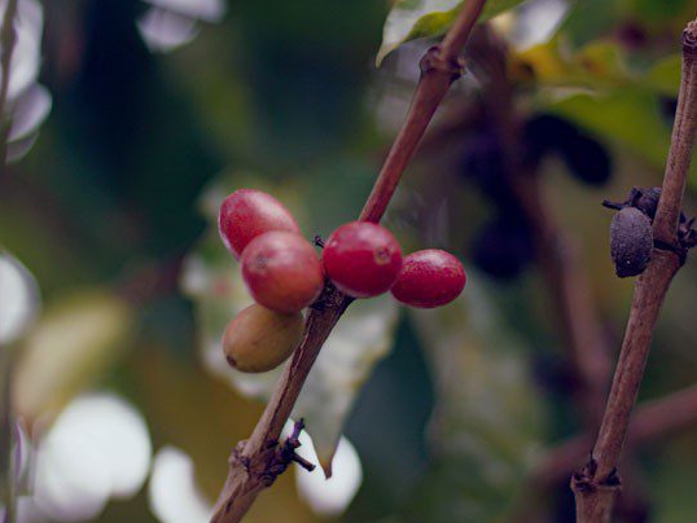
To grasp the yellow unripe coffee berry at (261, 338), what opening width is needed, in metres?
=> 0.011 m
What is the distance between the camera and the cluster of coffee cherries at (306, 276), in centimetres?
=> 31.0 cm
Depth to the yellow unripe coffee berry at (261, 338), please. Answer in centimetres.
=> 32.2 cm
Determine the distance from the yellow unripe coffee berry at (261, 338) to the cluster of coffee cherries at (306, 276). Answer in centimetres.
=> 1.7 cm
